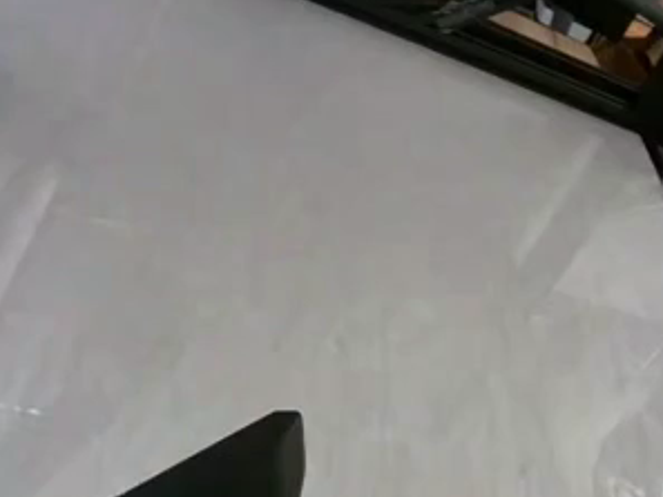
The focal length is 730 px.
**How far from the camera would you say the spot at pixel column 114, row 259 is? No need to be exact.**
33 cm

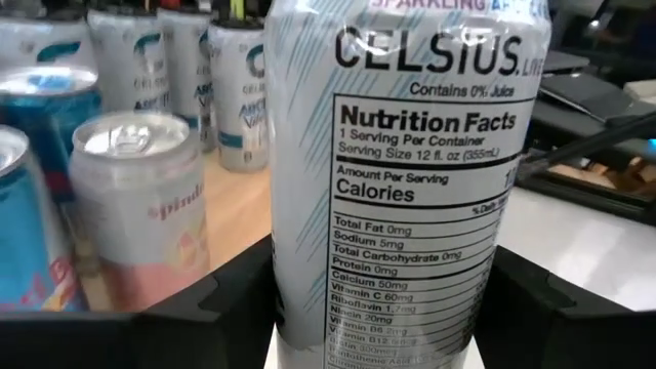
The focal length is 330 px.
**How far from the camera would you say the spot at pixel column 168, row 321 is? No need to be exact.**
4 cm

